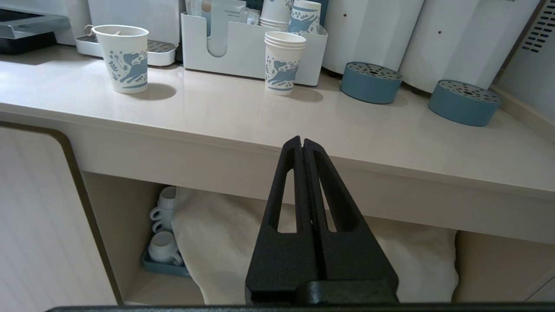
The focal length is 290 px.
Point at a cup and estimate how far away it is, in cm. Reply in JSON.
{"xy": [122, 39], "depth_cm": 39.7}
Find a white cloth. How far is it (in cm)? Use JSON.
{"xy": [217, 218], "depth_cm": 67.4}
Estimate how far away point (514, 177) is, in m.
0.398
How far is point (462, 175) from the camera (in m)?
0.383
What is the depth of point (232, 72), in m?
0.576
